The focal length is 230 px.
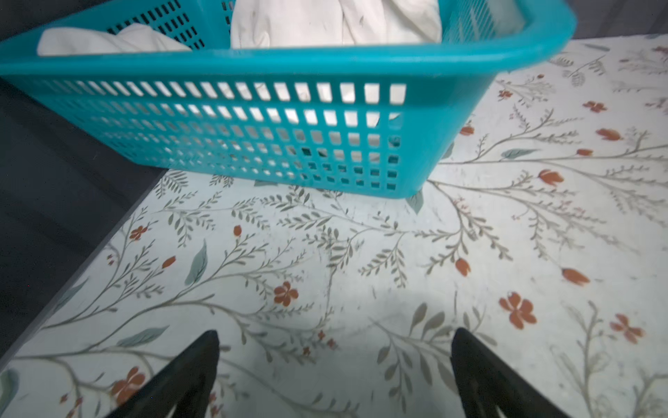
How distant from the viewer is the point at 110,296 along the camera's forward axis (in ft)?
0.51

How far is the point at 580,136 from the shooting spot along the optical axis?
192 mm

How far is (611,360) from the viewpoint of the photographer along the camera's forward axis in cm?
10.6

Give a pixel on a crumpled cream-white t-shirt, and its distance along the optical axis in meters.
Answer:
(325, 22), 0.267 meters

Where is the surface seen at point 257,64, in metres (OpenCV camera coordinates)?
(-0.029, -0.050, 0.087)

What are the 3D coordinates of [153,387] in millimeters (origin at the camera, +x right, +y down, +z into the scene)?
(-50, 47, 65)

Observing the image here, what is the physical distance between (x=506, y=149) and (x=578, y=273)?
102 millimetres

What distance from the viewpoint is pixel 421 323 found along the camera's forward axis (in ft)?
0.41

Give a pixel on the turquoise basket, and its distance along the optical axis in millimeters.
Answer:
(253,127), 135 millimeters

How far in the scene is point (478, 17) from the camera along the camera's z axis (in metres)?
0.14

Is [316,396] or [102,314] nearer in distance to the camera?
[316,396]

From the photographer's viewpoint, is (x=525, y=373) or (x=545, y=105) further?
(x=545, y=105)

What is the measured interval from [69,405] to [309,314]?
13.0 cm

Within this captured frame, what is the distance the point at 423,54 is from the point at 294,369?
0.451 ft

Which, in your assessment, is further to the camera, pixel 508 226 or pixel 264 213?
pixel 264 213

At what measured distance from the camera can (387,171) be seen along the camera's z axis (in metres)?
0.14

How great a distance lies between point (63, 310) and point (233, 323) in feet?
0.40

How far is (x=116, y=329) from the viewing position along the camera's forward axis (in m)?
0.14

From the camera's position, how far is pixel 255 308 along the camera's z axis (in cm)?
14.0
